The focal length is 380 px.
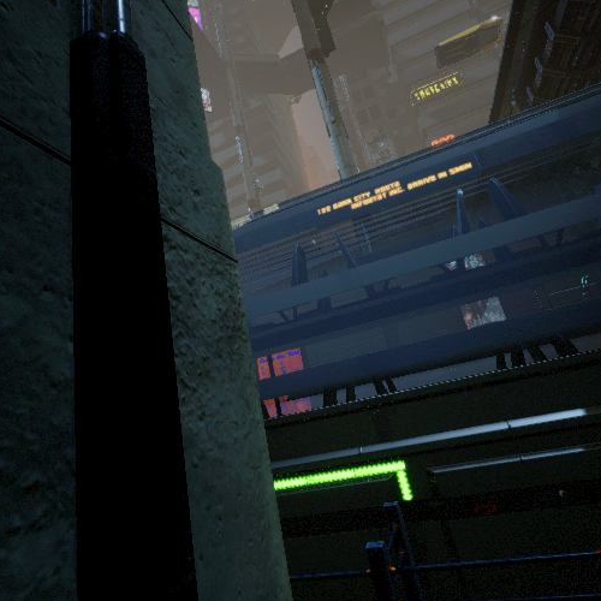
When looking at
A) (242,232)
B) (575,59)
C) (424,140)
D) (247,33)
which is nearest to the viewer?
(242,232)

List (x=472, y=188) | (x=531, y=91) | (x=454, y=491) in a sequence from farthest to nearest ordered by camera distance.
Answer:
(x=472, y=188) → (x=531, y=91) → (x=454, y=491)

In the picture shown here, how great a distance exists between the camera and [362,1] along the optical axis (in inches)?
1395

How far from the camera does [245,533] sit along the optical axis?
159 cm

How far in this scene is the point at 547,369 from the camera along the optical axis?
135 inches

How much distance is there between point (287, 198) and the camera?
4654 centimetres

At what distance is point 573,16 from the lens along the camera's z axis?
10.2 metres

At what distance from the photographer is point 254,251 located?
1813 inches

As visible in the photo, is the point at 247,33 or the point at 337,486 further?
the point at 247,33

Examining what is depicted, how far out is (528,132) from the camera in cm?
491

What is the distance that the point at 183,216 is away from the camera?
70.4 inches

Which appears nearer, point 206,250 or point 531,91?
point 206,250

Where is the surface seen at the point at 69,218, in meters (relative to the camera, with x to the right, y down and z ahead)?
(-0.70, -0.25, 1.14)

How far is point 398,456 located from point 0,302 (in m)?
3.55

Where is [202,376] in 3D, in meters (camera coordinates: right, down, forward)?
(-0.41, 0.31, 1.59)

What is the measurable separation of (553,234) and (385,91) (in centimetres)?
2973

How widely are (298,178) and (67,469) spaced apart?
59745 millimetres

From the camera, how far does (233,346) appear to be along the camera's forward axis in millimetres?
1923

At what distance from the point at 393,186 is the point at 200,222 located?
310 cm

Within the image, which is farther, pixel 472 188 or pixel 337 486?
pixel 472 188

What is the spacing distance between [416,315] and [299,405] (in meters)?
24.7

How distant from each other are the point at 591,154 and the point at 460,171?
4169 cm

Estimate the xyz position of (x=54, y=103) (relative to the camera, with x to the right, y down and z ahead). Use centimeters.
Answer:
(-80, -64, 120)
